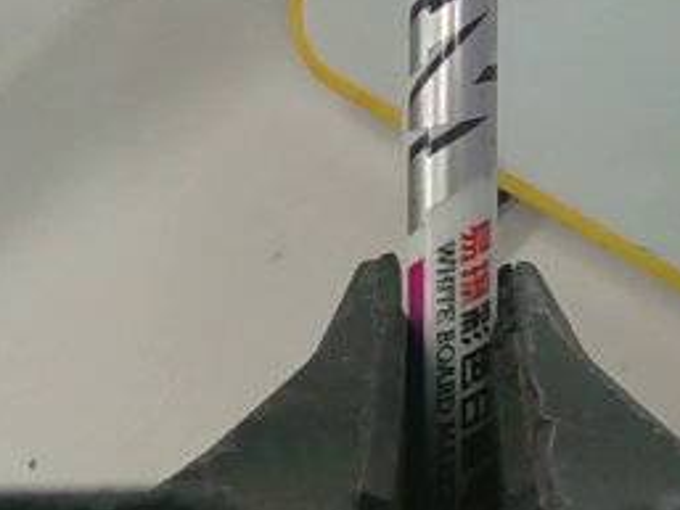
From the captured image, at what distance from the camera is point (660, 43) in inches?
12.13

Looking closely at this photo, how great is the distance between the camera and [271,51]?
0.450 metres

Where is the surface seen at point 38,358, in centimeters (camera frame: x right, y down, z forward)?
(-10.1, 3.4, 40.8)

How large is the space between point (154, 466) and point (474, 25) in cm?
28.3

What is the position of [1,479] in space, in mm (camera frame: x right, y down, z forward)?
(-107, 71, 389)

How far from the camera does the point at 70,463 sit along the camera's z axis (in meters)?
0.385

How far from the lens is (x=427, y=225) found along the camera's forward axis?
11.9 centimetres

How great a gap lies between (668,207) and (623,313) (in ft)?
0.155

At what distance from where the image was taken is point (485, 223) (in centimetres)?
12.0

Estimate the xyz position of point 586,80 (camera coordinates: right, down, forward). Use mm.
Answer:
(73, -51, 328)

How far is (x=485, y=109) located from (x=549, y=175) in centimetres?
23.5

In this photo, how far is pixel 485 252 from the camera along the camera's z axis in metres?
0.120

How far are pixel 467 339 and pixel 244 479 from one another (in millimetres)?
37

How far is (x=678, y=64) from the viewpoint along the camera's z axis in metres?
0.306

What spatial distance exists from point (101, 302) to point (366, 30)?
133mm

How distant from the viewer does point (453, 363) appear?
108 millimetres

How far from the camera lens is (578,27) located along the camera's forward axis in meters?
0.324
